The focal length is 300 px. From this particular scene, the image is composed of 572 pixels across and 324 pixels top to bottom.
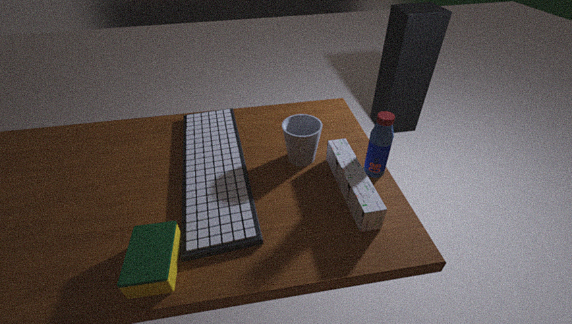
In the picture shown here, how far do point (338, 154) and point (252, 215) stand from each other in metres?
0.206

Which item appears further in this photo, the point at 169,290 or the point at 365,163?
the point at 365,163

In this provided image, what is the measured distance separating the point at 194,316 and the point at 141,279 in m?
1.005

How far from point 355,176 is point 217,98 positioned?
2352mm

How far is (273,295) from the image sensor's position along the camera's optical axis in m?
0.448

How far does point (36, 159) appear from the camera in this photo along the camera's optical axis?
0.680m

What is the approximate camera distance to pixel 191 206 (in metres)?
0.543

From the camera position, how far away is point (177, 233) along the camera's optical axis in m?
0.490

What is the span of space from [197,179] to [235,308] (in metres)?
0.916

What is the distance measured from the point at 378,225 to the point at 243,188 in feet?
0.832

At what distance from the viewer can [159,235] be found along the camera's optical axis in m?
0.468

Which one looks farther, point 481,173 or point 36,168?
point 481,173

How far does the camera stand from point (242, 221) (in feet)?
1.702

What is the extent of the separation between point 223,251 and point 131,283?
13.3 cm

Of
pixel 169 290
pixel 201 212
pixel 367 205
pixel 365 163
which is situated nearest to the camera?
pixel 169 290

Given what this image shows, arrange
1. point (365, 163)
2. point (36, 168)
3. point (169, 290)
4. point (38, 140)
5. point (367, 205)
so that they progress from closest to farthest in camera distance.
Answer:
point (169, 290) < point (367, 205) < point (365, 163) < point (36, 168) < point (38, 140)

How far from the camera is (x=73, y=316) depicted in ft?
1.365

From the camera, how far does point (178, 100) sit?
268.4 centimetres

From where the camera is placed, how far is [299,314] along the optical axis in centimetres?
126.7

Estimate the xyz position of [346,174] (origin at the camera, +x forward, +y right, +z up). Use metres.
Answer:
(0.549, 0.110, -0.023)

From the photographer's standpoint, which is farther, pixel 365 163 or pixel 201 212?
pixel 365 163

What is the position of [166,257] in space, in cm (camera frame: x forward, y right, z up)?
(43.8, -17.3, -13.9)

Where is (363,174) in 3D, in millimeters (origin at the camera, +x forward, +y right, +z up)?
(548, 142, -23)
